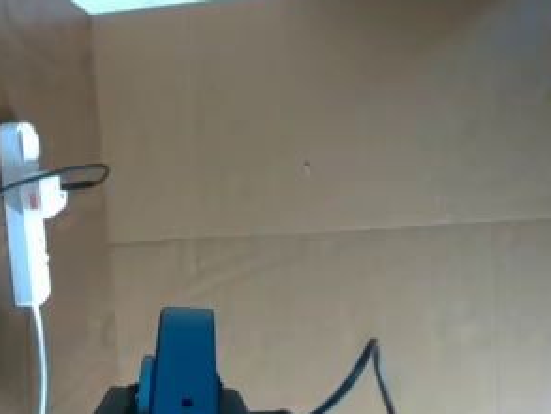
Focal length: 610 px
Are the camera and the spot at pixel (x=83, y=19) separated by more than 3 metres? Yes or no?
No
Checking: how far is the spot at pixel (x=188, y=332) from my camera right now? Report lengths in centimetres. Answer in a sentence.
The spot at pixel (x=188, y=332) lies at roughly 9.3 centimetres from the camera.
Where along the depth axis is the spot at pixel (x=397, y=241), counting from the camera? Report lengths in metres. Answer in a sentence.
The distance between the lens and the spot at pixel (x=397, y=241) is 1.070 metres.
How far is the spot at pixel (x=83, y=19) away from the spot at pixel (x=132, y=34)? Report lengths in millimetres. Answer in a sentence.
The direct distance between the spot at pixel (x=83, y=19) and the spot at pixel (x=132, y=34) works out to 89 millimetres.
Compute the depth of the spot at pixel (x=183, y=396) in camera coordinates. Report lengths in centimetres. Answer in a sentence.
The spot at pixel (x=183, y=396) sits 8.2 centimetres from the camera.
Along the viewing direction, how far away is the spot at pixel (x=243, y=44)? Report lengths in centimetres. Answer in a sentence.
The spot at pixel (x=243, y=44) has a depth from the camera of 105.3 centimetres.
